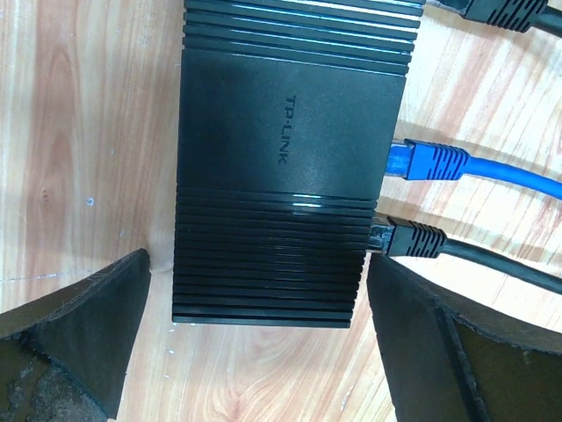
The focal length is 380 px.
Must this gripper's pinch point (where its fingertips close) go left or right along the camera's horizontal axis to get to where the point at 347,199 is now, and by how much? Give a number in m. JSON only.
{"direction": "right", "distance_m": 0.031}

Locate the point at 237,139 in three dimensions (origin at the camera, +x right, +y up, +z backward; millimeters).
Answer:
(-13, 21, -112)

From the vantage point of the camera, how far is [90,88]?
0.408 feet

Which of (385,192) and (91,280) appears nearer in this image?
(91,280)

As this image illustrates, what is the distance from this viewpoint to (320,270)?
0.13 meters

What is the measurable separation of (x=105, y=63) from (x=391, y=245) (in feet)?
0.39

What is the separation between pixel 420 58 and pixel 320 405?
16.5 cm

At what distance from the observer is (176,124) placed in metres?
0.13

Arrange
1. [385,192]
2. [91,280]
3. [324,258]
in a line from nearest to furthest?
[91,280], [324,258], [385,192]

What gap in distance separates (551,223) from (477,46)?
0.09 metres

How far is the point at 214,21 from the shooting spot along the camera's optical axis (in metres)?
0.10

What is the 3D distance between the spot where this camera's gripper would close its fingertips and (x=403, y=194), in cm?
6.4

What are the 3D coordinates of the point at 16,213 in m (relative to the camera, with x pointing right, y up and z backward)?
(-0.099, -0.001, -0.135)

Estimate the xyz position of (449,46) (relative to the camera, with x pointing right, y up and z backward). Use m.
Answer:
(0.059, 0.058, -0.137)

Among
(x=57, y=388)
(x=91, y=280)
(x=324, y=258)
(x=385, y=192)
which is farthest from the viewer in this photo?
(x=385, y=192)

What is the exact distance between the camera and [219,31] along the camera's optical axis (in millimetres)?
101

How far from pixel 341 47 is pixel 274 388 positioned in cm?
15.4

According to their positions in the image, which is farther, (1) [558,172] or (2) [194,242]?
(1) [558,172]

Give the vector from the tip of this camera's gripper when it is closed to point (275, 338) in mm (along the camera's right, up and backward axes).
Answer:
(7, -39, -24)

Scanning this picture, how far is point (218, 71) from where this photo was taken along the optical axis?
0.343 feet

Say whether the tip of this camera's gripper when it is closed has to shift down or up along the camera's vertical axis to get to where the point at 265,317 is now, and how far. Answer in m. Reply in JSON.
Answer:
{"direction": "down", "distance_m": 0.019}

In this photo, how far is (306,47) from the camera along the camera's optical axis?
106 millimetres

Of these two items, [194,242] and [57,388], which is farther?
[194,242]

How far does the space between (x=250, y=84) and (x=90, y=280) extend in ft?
0.24

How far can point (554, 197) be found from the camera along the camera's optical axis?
6.18 inches

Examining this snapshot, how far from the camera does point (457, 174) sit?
0.14 metres

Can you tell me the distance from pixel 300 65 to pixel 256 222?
49 mm
